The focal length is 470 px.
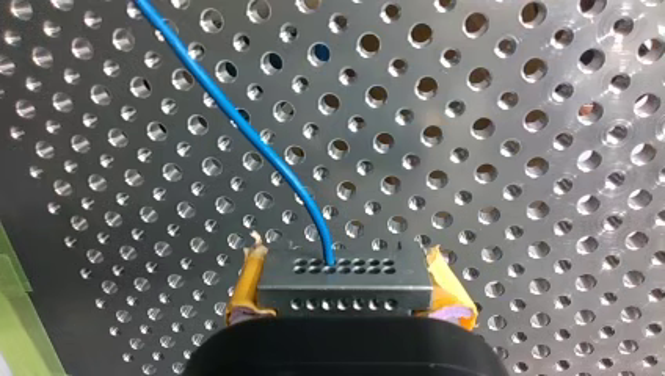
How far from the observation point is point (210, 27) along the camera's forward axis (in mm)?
190

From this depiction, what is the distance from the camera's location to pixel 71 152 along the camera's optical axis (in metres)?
0.226

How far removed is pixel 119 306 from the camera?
265 mm

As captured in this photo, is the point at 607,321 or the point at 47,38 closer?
the point at 47,38

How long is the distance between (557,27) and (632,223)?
9.1cm

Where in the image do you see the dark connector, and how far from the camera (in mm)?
[345,296], 109 mm

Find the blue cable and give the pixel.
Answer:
(206, 85)

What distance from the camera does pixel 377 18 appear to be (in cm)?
18.0

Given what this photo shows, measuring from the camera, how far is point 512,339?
23.8 cm

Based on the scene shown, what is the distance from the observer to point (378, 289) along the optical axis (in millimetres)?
108

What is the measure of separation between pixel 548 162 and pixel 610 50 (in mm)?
47

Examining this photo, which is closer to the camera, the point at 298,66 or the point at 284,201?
the point at 298,66

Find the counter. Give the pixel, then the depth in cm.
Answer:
[508, 157], 19.7 cm

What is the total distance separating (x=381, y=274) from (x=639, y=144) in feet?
0.455

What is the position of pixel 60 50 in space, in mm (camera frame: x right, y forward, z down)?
(-118, 204, -65)

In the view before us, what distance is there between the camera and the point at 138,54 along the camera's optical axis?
199mm

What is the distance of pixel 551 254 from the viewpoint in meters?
0.214

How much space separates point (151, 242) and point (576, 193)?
202 mm

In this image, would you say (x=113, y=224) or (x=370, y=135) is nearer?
(x=370, y=135)

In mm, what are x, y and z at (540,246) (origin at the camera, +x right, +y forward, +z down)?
(95, 218, 21)
